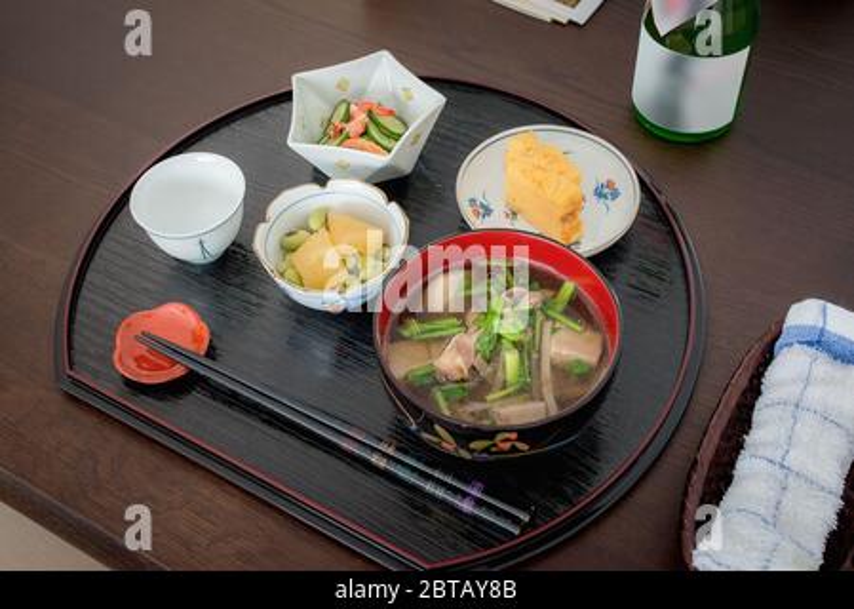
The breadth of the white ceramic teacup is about 6.1 centimeters.
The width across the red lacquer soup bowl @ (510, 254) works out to 11.8 centimeters.
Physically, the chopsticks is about 20.7 centimeters in length.
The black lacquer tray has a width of 31.8 centimeters.
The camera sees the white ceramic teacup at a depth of 82.0 centimeters.
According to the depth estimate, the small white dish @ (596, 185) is 81.9 centimeters from the camera.
